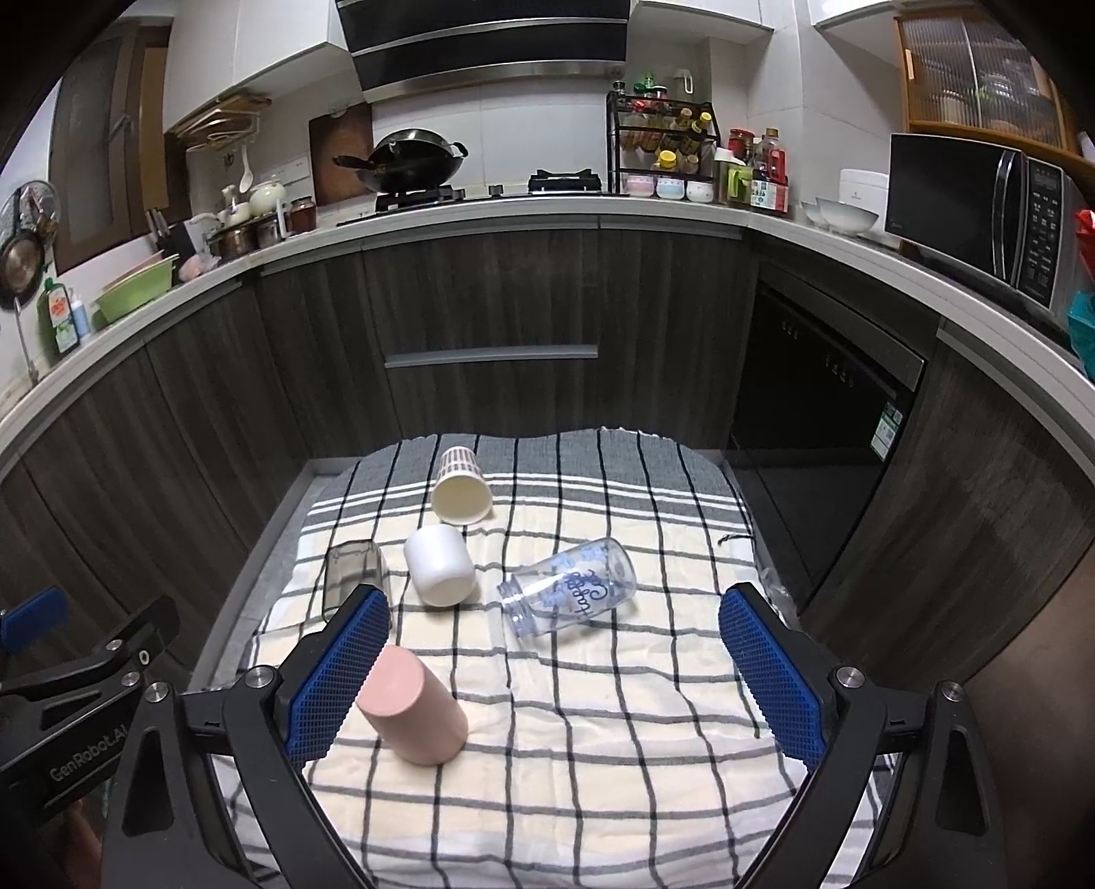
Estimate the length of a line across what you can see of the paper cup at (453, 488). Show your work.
Real span ≈ 6.6 cm
Endpoints: (431, 498), (482, 476)
Apparent span = √((482 − 431)² + (498 − 476)²) = 56 px
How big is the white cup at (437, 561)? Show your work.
Real span ≈ 8.4 cm
Endpoints: (424, 526), (454, 604)
Apparent span = √((454 − 424)² + (604 − 526)²) = 84 px
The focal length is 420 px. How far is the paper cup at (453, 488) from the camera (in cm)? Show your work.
Distance from the camera = focal length × real span ÷ apparent span = 420 × 6.6 ÷ 56 = 49.5 cm
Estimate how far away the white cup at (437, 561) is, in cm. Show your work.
Distance from the camera = focal length × real span ÷ apparent span = 420 × 8.4 ÷ 84 = 42.0 cm
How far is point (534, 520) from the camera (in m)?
0.510
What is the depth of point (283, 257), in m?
0.847
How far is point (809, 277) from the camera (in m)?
0.647
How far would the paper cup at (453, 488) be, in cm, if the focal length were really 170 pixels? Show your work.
Distance from the camera = focal length × real span ÷ apparent span = 170 × 6.6 ÷ 56 = 20.0 cm
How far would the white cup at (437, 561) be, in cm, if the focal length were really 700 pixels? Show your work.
Distance from the camera = focal length × real span ÷ apparent span = 700 × 8.4 ÷ 84 = 70.0 cm
